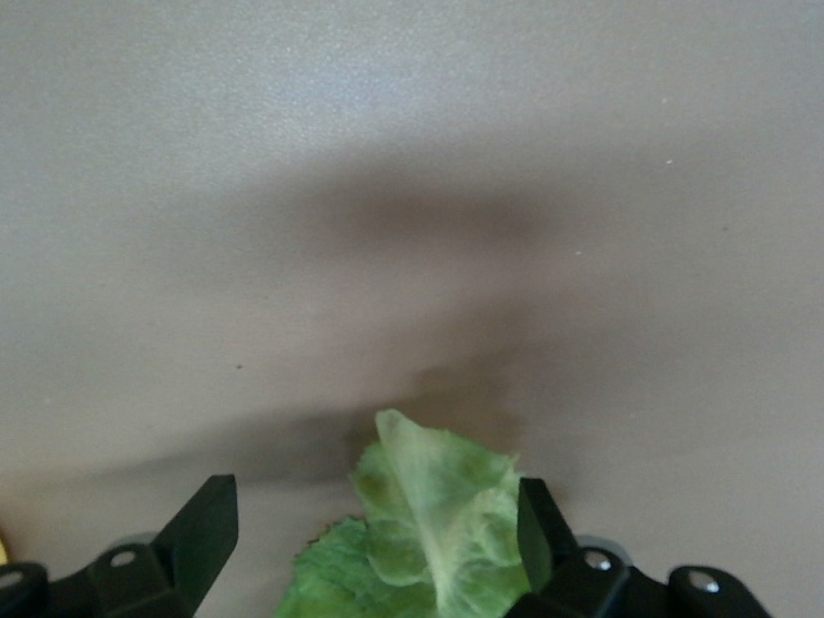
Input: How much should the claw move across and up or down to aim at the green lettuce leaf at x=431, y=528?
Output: 0.6 inches right, 0.2 inches down
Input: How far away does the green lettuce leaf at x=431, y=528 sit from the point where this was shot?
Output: approximately 6.0 inches
